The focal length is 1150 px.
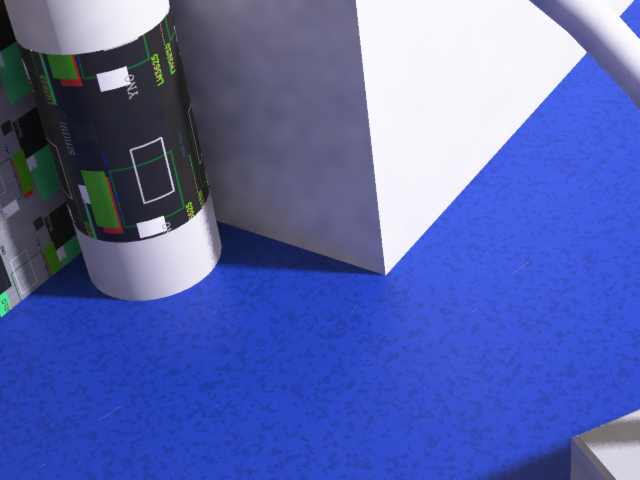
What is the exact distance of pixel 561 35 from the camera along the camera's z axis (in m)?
0.729

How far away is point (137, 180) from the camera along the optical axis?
573mm

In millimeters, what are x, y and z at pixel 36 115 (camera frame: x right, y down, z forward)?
(-149, -66, 603)

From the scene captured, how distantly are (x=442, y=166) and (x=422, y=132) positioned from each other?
0.123 ft

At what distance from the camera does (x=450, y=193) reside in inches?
25.68

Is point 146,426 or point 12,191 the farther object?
point 12,191

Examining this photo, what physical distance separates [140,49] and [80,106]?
40 millimetres

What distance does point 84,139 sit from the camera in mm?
558

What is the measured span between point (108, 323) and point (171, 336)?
0.126 ft

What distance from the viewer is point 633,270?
1.938 feet

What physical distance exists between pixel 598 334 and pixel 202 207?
215 millimetres

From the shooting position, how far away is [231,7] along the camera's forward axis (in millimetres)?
563

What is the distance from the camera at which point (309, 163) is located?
23.44 inches

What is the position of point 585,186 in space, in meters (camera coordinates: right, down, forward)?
(0.152, -0.031, 0.654)

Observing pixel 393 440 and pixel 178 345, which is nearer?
pixel 393 440

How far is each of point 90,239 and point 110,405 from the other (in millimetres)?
95

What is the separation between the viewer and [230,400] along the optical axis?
0.550 meters

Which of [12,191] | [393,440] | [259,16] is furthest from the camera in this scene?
[12,191]

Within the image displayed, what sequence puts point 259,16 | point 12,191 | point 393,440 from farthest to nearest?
1. point 12,191
2. point 259,16
3. point 393,440

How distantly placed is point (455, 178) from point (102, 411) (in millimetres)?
238

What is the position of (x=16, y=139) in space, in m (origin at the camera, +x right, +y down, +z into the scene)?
(-0.158, -0.052, 0.596)

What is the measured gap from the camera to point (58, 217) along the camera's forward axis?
637mm

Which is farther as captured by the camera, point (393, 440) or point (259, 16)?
point (259, 16)
